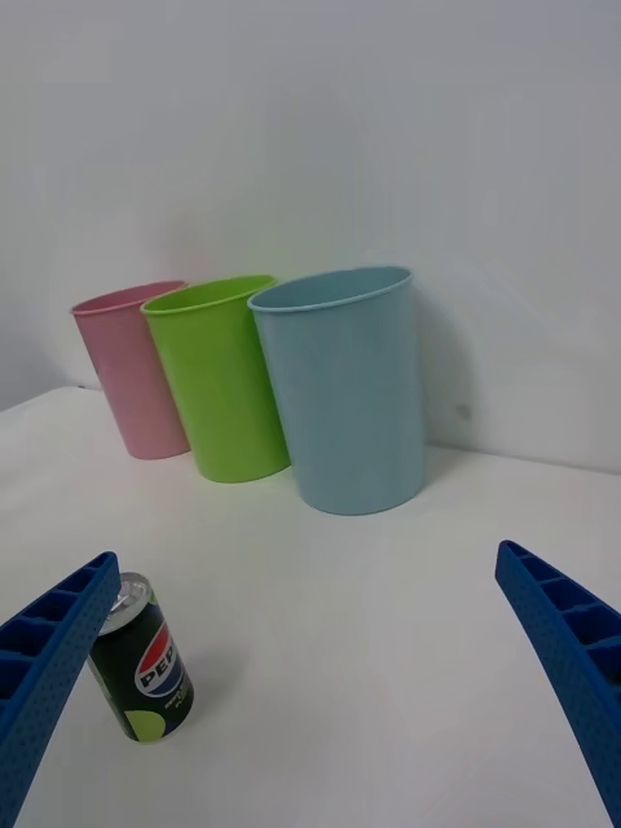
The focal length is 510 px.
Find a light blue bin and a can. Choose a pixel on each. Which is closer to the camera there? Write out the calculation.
Light blue bin: pixel (342, 390), depth ≈ 46.7 cm
Can: pixel (141, 673), depth ≈ 31.6 cm
Depths: 31.6 < 46.7
Closer: can
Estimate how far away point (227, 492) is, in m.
0.617
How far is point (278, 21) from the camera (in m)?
0.514
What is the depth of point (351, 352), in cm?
45.0
